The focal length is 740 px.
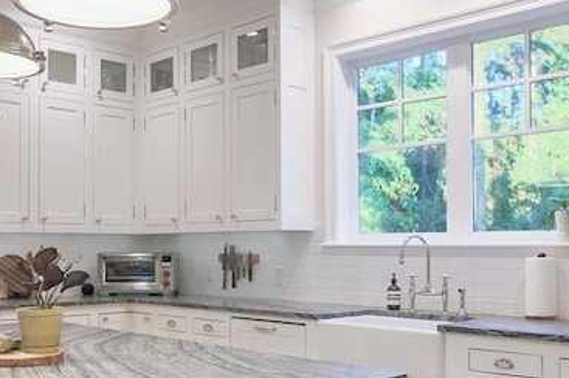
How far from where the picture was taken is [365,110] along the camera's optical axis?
15.5ft

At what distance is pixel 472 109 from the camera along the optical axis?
421 centimetres

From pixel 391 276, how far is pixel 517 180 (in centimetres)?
88

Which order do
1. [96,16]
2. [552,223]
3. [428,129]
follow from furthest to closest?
[428,129] → [552,223] → [96,16]

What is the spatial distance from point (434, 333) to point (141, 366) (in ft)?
5.41

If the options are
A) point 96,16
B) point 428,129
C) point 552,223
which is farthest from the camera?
point 428,129

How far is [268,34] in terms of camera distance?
15.5 feet

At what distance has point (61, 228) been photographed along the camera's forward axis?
16.7ft

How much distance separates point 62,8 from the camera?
2062 millimetres

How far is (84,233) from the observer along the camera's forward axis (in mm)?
5295

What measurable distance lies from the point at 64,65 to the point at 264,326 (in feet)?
7.98

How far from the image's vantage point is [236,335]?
435 cm

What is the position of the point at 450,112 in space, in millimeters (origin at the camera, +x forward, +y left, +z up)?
(4268, -934, 429)

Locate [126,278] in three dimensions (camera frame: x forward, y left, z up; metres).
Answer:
(5.32, 1.16, -0.65)

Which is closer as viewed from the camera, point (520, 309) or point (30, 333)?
point (30, 333)

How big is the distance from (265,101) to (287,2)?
62cm

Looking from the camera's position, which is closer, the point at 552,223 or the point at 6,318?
the point at 552,223

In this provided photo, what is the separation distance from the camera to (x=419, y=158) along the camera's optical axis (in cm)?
445

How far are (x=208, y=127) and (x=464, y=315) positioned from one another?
2220mm

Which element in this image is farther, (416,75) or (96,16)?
(416,75)

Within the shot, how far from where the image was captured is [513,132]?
4017 mm

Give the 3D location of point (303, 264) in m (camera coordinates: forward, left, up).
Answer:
(4.79, -0.12, -0.49)

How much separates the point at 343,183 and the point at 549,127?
1.32 meters
